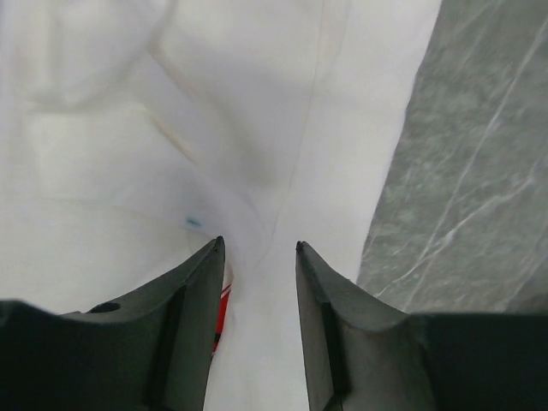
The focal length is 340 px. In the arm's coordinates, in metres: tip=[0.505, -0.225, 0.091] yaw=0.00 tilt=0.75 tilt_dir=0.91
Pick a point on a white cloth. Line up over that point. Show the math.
White cloth: pixel (242, 120)
Going straight down, the gripper lands at: (206, 203)
Gap right in the image ≈ 0.025 m
Gap up in the image ≈ 0.050 m
Image right, in the arm's axes = (cos(yaw), sin(yaw)) = (cos(0.00), sin(0.00)) = (1.000, 0.000)
Image up, in the arm's axes = (-sin(yaw), cos(yaw)) = (0.000, 1.000)
Move = gap right * image right + gap up * image up = 0.025 * (1.000, 0.000) + 0.050 * (0.000, 1.000) = (0.025, 0.050) m
New position = tip + move = (0.505, -0.225) + (0.025, 0.050) = (0.530, -0.175) m
Length of the move = sqrt(0.025^2 + 0.050^2) = 0.056 m
Lined up before the move (within 0.02 m)? 0.056 >= 0.02, so no
